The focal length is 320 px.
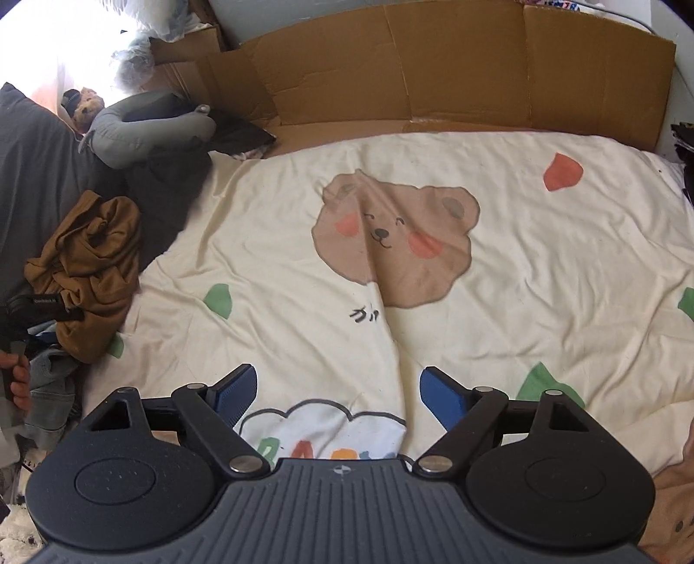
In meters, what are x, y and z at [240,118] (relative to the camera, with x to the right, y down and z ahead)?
(-0.230, -0.385, 0.619)

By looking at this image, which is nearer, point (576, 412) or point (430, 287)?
point (576, 412)

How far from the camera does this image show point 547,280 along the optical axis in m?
0.27

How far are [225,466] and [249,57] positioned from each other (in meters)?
0.69

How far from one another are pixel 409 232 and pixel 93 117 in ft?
2.40

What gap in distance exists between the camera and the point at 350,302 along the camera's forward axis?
315mm

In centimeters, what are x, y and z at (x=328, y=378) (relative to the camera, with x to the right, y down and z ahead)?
(-1.4, 7.5, 28.2)

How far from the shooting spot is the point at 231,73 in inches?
21.28

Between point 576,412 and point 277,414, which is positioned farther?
point 277,414

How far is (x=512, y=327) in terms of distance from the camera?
25.5cm

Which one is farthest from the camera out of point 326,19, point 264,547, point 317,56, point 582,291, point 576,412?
point 317,56

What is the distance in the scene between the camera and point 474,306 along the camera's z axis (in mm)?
277

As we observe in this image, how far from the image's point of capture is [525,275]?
0.28m

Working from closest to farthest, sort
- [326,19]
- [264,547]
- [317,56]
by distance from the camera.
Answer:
[264,547] < [326,19] < [317,56]

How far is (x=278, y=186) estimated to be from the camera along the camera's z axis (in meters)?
0.47

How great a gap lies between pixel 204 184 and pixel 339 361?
389mm

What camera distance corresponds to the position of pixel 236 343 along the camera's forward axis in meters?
0.33

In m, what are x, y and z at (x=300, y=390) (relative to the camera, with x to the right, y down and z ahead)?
(-0.039, 0.087, 0.283)

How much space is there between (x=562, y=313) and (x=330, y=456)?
0.23 meters

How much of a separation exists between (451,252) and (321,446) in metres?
0.22

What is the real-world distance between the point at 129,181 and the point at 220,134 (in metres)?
0.21

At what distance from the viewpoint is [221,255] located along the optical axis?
1.351 ft

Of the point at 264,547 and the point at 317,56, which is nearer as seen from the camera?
the point at 264,547
